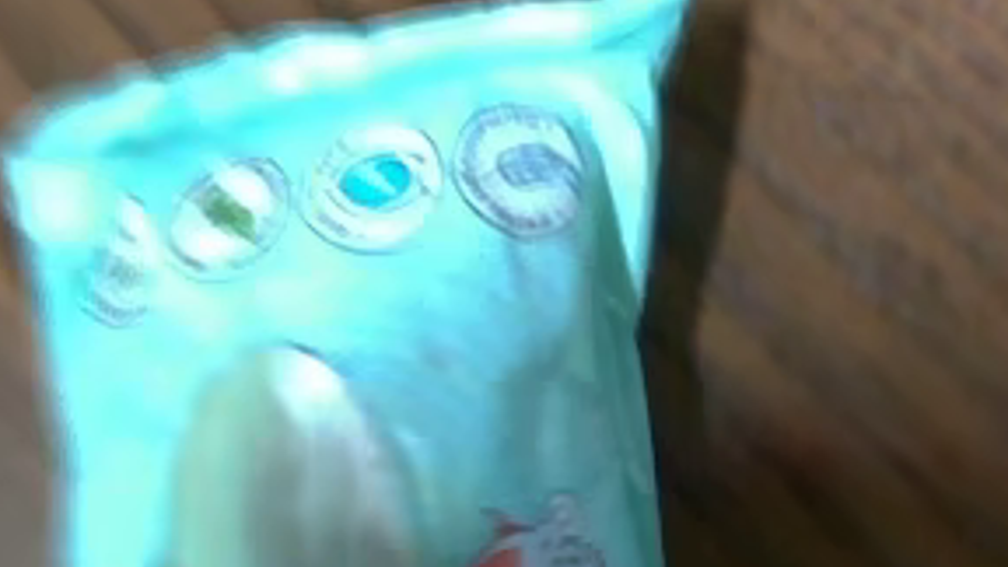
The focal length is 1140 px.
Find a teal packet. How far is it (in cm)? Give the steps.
Position in the image: (330, 211)
Edges: (66, 472), (649, 442)
Size in the image = √((649 − 66)² + (472 − 442)²) = 584 px
Real size ≈ 5.8 cm
Distance from the camera = focal length × real size / size in the image = 1140 × 5.8 / 584 = 11.3 cm
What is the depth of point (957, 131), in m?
0.133
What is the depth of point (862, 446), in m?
0.128
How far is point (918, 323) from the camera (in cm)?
12.9
